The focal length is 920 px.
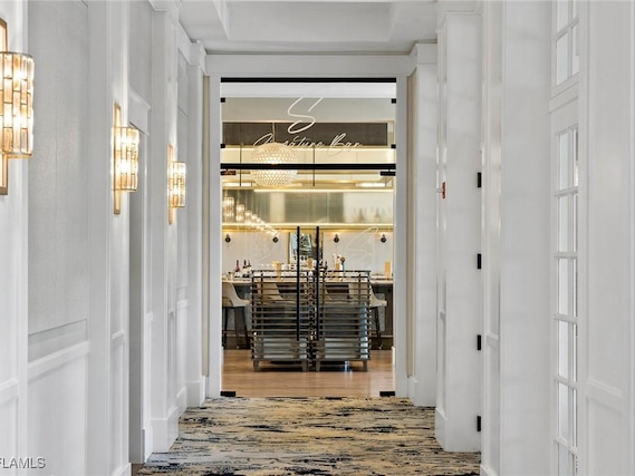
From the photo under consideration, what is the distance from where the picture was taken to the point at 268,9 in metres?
7.89

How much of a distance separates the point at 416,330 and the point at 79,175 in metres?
4.28

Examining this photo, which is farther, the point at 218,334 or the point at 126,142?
the point at 218,334

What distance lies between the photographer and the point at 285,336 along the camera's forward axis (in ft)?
33.3

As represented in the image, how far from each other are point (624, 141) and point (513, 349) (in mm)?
1852

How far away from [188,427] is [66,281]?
3.14 metres

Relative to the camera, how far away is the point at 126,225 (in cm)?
495

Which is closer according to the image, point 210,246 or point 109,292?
point 109,292

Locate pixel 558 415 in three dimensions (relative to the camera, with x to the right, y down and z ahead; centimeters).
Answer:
(104, 77, 396)

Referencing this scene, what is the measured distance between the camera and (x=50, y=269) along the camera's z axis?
3.83 metres

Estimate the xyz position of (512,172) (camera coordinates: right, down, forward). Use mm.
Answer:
(903, -304, 4231)

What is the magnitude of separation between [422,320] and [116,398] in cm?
367

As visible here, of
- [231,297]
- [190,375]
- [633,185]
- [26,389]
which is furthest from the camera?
[231,297]

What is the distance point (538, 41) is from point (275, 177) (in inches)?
332

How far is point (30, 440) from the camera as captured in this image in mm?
3554

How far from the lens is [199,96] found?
801 centimetres

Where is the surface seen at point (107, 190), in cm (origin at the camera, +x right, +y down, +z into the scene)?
(-103, -23, 449)

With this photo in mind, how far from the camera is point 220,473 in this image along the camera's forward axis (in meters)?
5.47

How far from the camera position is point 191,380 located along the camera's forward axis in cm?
795

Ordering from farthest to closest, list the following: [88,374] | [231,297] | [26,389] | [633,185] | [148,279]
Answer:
[231,297] > [148,279] > [88,374] > [26,389] > [633,185]

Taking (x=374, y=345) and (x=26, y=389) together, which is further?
(x=374, y=345)

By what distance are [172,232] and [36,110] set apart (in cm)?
299

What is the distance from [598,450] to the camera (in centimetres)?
283
